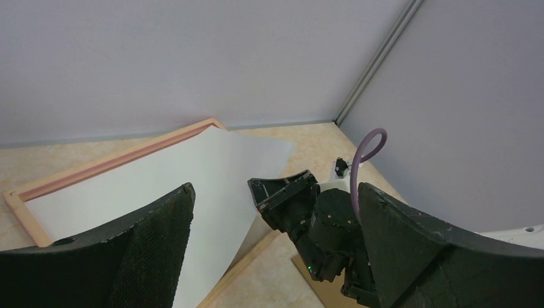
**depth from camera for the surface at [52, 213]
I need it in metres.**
~0.437 metres

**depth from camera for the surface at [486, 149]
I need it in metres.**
~0.713 metres

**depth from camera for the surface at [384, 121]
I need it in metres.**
~0.924 metres

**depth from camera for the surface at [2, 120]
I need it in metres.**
~0.477 metres

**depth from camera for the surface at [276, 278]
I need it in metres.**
~0.506 metres

